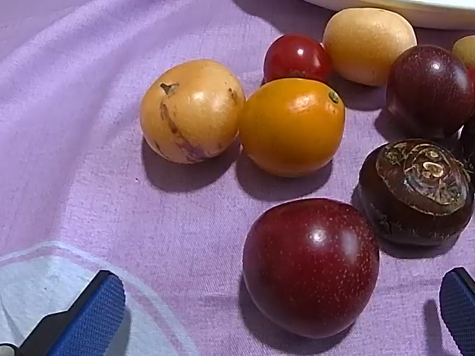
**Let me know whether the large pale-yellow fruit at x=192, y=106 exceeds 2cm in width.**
yes

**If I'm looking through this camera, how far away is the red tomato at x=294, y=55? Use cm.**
16.5

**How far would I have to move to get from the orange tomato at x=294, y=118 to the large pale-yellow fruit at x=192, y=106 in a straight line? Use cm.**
3.7

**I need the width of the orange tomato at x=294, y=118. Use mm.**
37

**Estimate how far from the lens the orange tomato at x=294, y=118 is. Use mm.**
132

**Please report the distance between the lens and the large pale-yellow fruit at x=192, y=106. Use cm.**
13.7

